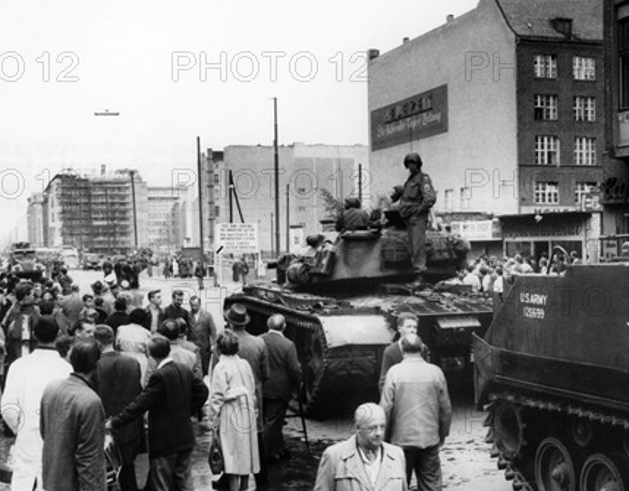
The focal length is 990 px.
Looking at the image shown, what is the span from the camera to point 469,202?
51.5 m

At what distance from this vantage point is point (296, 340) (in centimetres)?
1577

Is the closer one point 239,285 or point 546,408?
point 546,408

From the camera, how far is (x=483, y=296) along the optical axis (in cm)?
1498

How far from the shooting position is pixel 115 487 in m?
10.4

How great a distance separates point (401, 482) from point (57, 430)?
8.59ft

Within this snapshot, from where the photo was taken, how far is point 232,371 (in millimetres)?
9313

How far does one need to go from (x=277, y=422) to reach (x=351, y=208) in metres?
6.28

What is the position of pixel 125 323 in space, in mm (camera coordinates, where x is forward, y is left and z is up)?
(12681, 2419, -994)

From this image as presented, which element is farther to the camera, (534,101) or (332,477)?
(534,101)

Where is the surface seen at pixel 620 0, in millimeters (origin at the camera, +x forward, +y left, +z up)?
(23597, -7227, 5770)

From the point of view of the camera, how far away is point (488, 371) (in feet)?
31.8

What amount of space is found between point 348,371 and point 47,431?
6.76 m

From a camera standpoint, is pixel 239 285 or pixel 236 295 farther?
pixel 239 285

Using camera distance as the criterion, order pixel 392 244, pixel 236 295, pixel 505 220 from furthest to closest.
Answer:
pixel 505 220 > pixel 236 295 > pixel 392 244

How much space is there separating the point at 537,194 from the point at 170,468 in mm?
44416

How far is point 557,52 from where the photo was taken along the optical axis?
51.6 meters

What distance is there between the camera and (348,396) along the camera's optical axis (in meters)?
13.9

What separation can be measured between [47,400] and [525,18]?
48.5 metres

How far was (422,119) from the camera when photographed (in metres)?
56.7

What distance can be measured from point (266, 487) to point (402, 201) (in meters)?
6.60

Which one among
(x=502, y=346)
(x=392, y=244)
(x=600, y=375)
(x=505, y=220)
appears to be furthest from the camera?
(x=505, y=220)

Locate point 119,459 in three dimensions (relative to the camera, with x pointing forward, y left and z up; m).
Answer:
(8.75, 1.73, -1.90)
